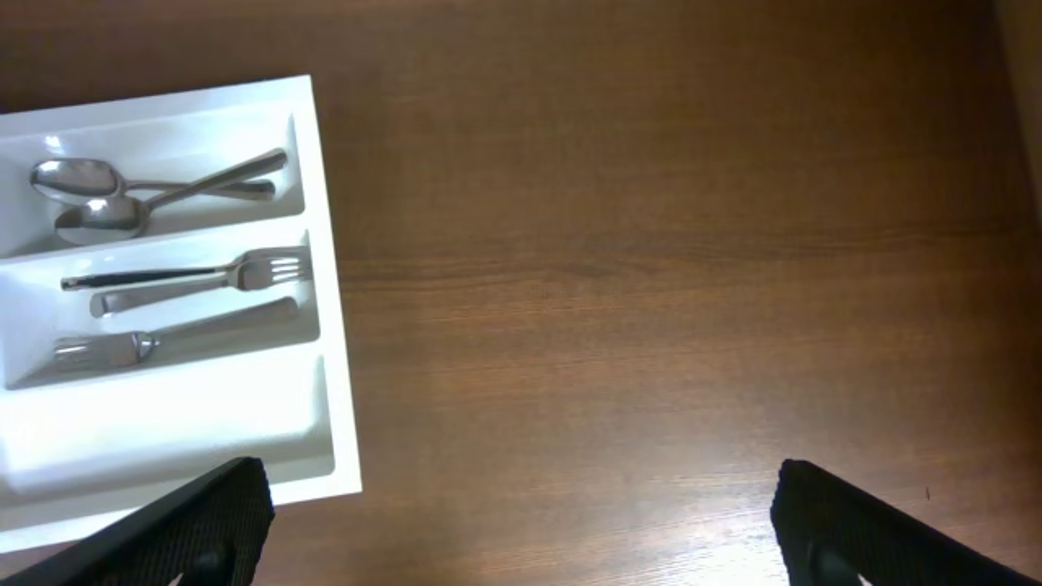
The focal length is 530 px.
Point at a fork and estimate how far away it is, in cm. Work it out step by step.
Pixel: (95, 352)
Edges: (54, 359), (296, 315)
Apparent size = √((296 - 54)² + (359 - 315)²) = 246 px
Actual size ≈ 20.3 cm
Distance = focal length · actual size / apparent size = 530 · 20.3 / 246 = 43.7 cm
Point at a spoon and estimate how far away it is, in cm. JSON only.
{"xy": [109, 218], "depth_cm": 44.3}
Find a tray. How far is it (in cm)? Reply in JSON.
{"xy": [118, 433], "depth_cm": 43.4}
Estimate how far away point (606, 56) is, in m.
0.503
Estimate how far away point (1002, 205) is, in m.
0.505
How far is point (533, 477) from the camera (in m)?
0.450
